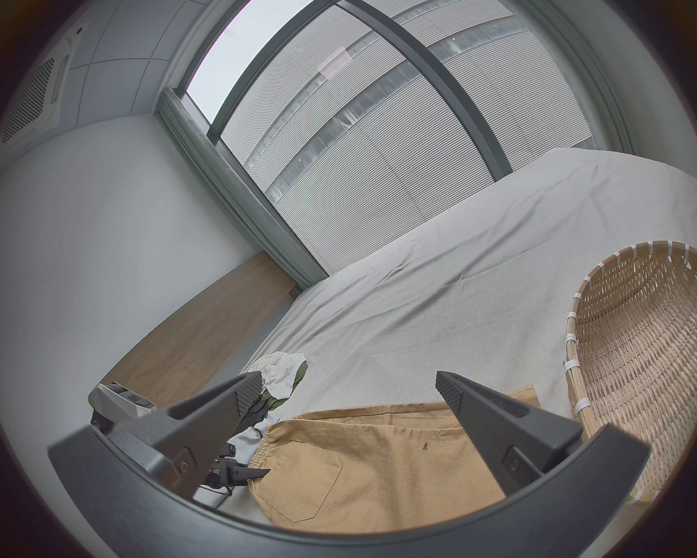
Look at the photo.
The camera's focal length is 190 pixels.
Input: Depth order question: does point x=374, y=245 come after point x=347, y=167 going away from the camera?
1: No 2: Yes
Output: 2
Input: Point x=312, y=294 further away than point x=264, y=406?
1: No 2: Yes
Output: 2
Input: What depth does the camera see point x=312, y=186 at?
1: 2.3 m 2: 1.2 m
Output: 2
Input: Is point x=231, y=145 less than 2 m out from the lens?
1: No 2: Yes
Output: 2
